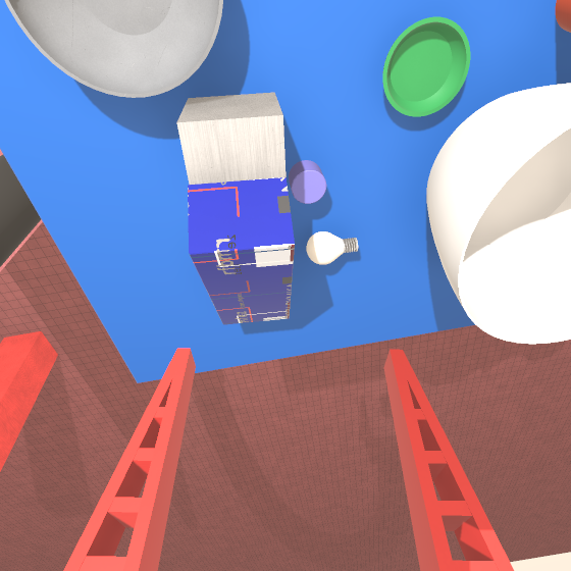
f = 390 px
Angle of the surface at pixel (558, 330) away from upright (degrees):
3
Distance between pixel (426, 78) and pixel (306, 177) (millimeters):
101
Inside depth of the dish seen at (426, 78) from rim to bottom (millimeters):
9
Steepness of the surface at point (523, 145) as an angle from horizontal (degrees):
86
